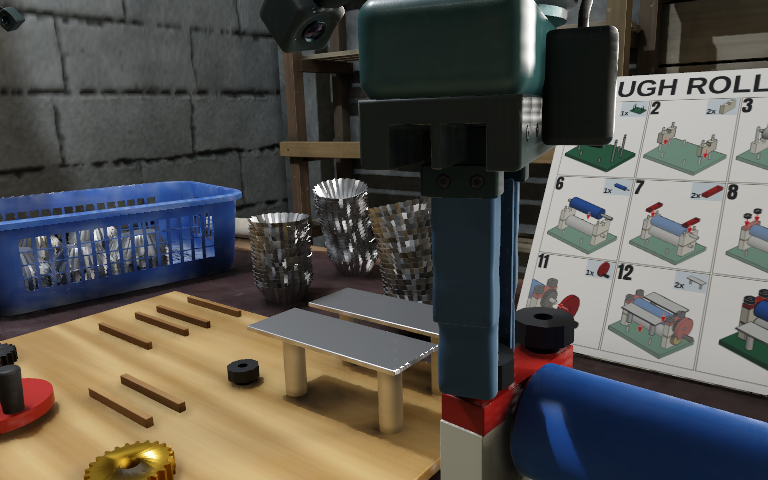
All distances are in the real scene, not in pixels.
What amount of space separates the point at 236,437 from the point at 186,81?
166.7 centimetres

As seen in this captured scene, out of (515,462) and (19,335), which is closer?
(515,462)

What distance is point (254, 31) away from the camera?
205.2 centimetres

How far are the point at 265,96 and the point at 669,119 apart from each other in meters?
1.750

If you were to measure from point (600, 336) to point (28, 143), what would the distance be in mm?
1534

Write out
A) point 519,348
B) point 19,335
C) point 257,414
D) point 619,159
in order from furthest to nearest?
point 19,335
point 619,159
point 257,414
point 519,348

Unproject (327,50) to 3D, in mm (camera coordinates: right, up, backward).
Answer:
(-194, 649, -1994)

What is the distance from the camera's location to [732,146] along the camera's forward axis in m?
0.541

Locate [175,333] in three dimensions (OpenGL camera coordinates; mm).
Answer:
(-226, -101, -630)

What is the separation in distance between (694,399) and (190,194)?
0.865m

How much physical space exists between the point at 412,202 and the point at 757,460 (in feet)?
1.452

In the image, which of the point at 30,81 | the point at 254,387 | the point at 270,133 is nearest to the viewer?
the point at 254,387

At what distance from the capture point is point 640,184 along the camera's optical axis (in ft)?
1.892

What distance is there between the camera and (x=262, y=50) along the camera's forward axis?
209.0 centimetres

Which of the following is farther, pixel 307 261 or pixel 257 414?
pixel 307 261

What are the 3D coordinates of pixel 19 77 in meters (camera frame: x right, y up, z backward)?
(-0.933, 0.416, -1.490)

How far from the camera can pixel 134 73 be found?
67.99 inches

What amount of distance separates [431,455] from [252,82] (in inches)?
74.34

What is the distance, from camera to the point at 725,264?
20.18 inches

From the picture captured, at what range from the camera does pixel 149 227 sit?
1.051 m

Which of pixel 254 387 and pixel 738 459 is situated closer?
pixel 738 459

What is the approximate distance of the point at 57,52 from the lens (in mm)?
1555

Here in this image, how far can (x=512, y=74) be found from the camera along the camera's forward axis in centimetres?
14.9
